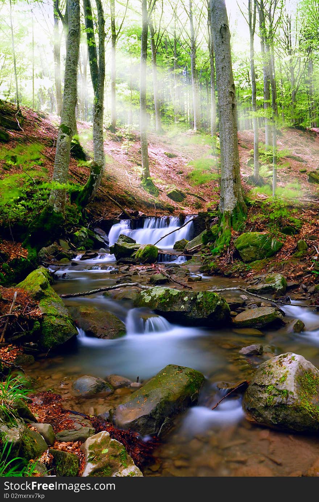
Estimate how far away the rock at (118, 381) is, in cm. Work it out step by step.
Edges: (106, 378), (130, 386)
True span ≈ 34.6 cm
Span in pixels = √((130 - 106)² + (386 - 378)²) = 25 px
Focal length ≈ 290 px
Depth = focal length × true span / span in pixels = 290 × 34.6 / 25 = 401.4 cm
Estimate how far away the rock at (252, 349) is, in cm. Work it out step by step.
Edges: (239, 350), (263, 349)
True span ≈ 36.0 cm
Span in pixels = √((263 - 239)² + (350 - 349)²) = 24 px
Depth = focal length × true span / span in pixels = 290 × 36.0 / 24 = 435.0 cm
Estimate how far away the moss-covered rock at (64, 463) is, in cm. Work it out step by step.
Edges: (52, 463), (79, 463)
True span ≈ 19.5 cm
Span in pixels = 79 - 52 = 27 px
Depth = focal length × true span / span in pixels = 290 × 19.5 / 27 = 209.4 cm
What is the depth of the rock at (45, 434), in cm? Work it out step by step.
Edges: (33, 422), (52, 445)
True span ≈ 23.9 cm
Span in pixels = √((52 - 33)² + (445 - 422)²) = 30 px
Depth = focal length × true span / span in pixels = 290 × 23.9 / 30 = 231.0 cm
